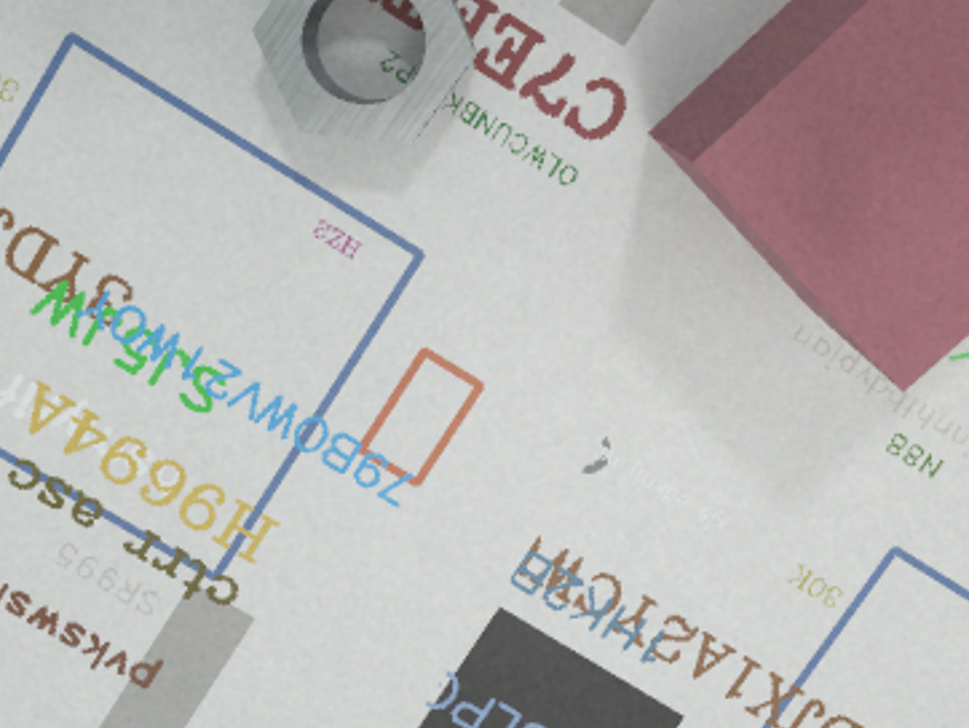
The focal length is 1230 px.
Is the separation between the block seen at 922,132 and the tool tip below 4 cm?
no
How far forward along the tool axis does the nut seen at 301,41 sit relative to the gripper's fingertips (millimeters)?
115 mm
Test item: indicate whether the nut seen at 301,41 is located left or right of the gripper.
left
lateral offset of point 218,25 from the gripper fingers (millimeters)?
left 55 mm
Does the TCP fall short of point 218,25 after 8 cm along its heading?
yes
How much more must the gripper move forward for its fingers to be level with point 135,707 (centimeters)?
13.3 cm
